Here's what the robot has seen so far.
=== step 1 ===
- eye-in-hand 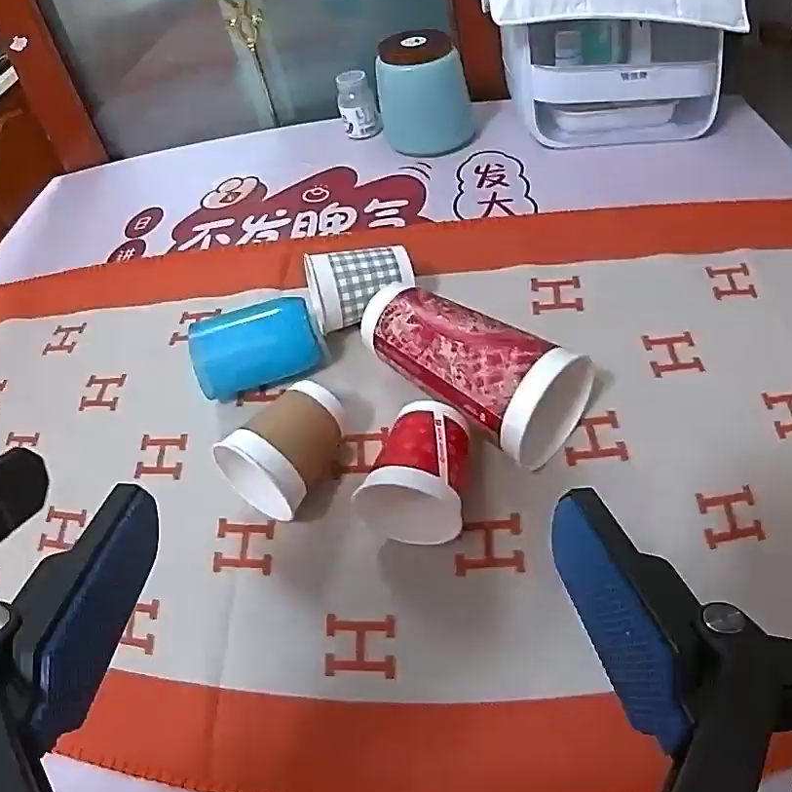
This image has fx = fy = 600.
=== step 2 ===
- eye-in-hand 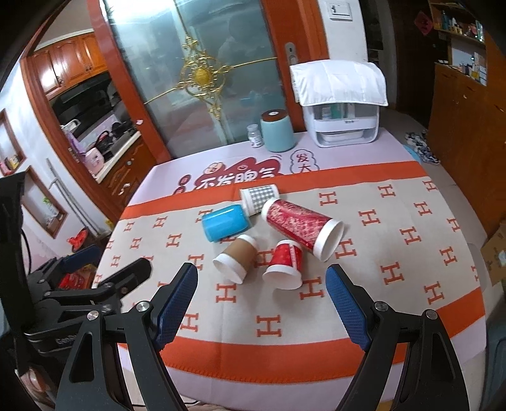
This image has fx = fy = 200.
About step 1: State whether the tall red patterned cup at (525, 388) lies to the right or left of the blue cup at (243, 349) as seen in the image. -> right
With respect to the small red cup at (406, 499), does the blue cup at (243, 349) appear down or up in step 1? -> up
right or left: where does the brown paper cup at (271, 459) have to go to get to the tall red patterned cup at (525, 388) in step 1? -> right
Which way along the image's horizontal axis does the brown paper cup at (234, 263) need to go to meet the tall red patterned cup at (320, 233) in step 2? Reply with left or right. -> right
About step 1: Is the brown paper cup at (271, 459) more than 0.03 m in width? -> yes
